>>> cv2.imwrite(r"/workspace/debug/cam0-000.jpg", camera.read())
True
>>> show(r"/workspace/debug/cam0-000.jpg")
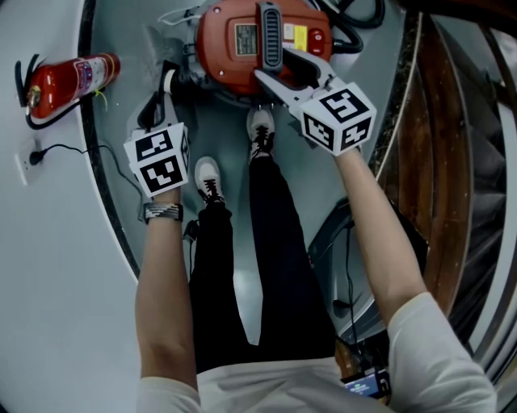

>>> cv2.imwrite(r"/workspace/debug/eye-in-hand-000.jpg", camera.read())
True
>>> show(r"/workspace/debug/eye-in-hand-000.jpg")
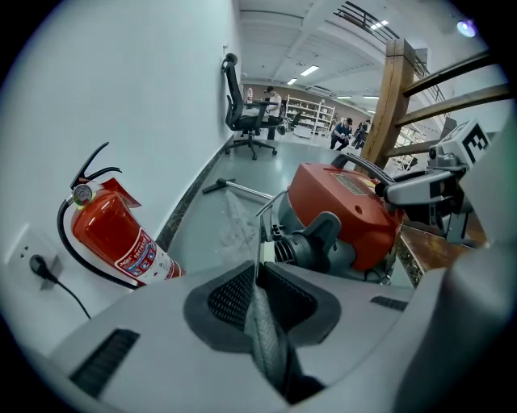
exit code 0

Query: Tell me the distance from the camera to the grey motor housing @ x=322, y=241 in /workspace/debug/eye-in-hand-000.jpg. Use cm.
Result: 12.3
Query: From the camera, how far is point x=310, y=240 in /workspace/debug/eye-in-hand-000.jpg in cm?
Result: 13.0
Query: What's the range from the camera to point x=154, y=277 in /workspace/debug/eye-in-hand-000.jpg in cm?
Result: 23.2
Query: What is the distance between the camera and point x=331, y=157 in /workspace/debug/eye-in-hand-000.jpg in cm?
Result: 203.0
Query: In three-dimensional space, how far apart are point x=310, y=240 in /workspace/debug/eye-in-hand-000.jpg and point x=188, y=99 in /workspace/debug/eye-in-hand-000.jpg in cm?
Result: 88.8
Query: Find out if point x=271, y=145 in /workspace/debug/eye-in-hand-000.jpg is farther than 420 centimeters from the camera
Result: No
